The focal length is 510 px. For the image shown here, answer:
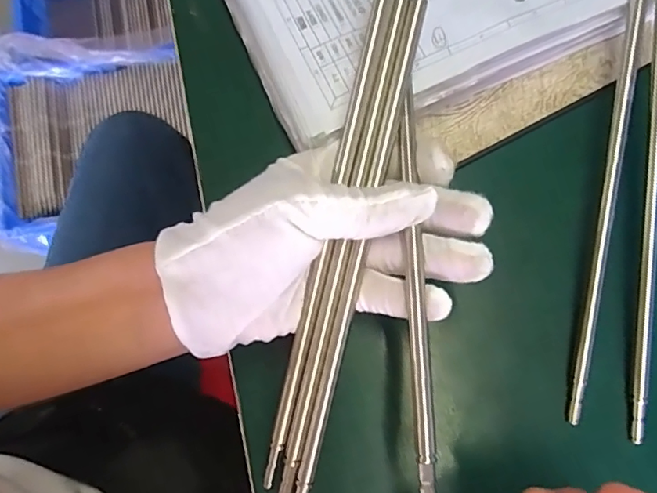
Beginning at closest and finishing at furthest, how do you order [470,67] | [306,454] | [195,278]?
[195,278], [306,454], [470,67]

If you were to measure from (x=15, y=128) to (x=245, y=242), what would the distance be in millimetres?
870

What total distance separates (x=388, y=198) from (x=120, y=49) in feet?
2.616

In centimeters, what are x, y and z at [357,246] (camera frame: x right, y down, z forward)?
(1.3, 0.1, 22.2)

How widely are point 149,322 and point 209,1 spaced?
0.190 metres

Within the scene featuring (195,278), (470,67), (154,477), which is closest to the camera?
(195,278)

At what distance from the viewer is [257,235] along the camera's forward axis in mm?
195

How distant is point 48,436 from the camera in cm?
32.9

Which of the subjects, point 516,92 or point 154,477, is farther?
point 154,477

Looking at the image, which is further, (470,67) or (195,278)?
(470,67)

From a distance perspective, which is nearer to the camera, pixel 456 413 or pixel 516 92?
pixel 456 413

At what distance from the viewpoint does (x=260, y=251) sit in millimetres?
197

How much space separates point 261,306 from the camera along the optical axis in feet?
0.682

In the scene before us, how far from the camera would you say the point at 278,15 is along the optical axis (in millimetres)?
271

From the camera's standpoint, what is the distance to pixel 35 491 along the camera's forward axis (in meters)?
0.285

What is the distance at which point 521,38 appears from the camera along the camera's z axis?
0.254 metres

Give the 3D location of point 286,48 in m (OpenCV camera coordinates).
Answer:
(-0.021, -0.098, 0.267)

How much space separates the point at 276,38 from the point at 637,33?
178 mm

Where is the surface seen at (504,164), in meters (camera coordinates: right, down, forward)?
(0.093, -0.042, 0.269)

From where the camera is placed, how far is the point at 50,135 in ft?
2.912

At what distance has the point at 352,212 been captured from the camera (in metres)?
0.208

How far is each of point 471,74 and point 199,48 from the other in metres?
0.161

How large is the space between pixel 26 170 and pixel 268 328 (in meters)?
0.844
